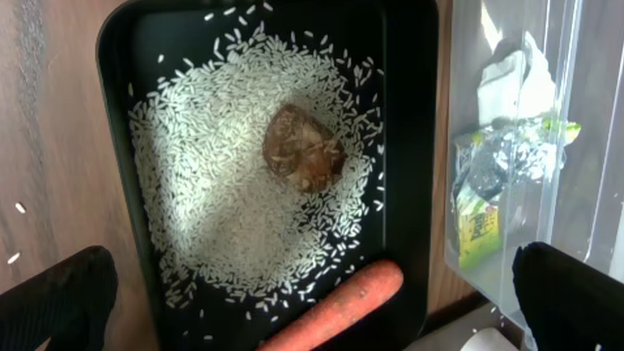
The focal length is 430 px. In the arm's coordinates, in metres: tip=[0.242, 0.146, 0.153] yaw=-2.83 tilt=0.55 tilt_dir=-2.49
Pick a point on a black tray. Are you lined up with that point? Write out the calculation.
Black tray: pixel (110, 77)
Spot straight below the gripper: (165, 107)
Error right in the image: about -0.026 m
Error up in the image: about 0.020 m
Image right, in the arm's axes = (cos(yaw), sin(yaw)) = (cos(-2.83), sin(-2.83)) = (-0.952, -0.307)
Image up, in the arm's axes = (-sin(yaw), cos(yaw)) = (0.307, -0.952)
Move = error right * image right + error up * image up = -0.026 * (-0.952, -0.307) + 0.020 * (0.307, -0.952) = (0.031, -0.011) m
Target = tip + move = (0.242, 0.146) + (0.031, -0.011) = (0.273, 0.135) m
Distance to move = sqrt(0.031^2 + (-0.011)^2) = 0.033 m
Lined up (within 0.02 m)? 0.033 >= 0.02, so no
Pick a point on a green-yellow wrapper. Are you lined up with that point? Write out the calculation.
Green-yellow wrapper: pixel (479, 223)
Spot straight below the gripper: (165, 107)
Error right in the image: about 0.245 m
Error up in the image: about -0.128 m
Image right, in the arm's axes = (cos(yaw), sin(yaw)) = (cos(-2.83), sin(-2.83)) = (-0.952, -0.307)
Image up, in the arm's axes = (-sin(yaw), cos(yaw)) = (0.307, -0.952)
Move = error right * image right + error up * image up = 0.245 * (-0.952, -0.307) + (-0.128) * (0.307, -0.952) = (-0.273, 0.047) m
Target = tip + move = (0.242, 0.146) + (-0.273, 0.047) = (-0.031, 0.193) m
Distance to move = sqrt((-0.273)^2 + 0.047^2) = 0.277 m
Lined up (within 0.02 m)? 0.277 >= 0.02, so no
